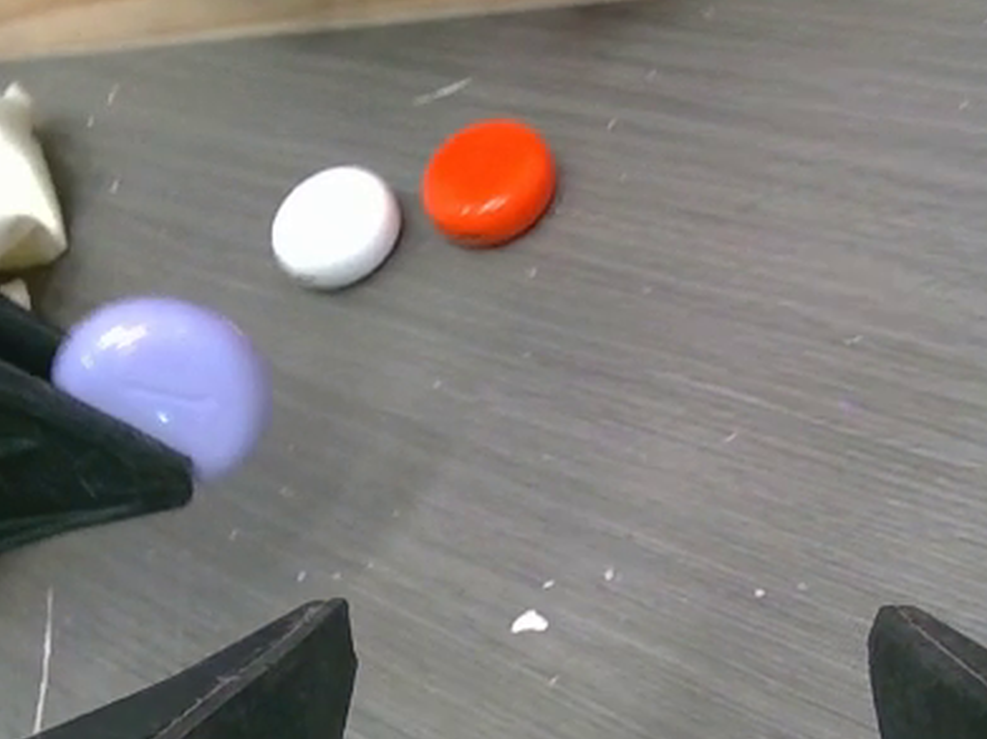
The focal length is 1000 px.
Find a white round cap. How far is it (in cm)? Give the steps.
Position in the image: (336, 225)
Edges: (290, 274), (383, 182)
Size in pixels = √((383 − 290)² + (274 − 182)²) = 131 px
True size ≈ 4.8 cm
Depth = focal length × true size / size in pixels = 1000 × 4.8 / 131 = 36.6 cm
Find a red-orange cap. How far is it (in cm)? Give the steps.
Position in the image: (493, 175)
Edges: (422, 184), (554, 184)
Size in pixels = 554 − 422 = 132 px
True size ≈ 4.9 cm
Depth = focal length × true size / size in pixels = 1000 × 4.9 / 132 = 37.1 cm
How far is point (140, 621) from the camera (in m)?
0.33
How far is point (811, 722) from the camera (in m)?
0.26
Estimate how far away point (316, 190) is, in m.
0.37
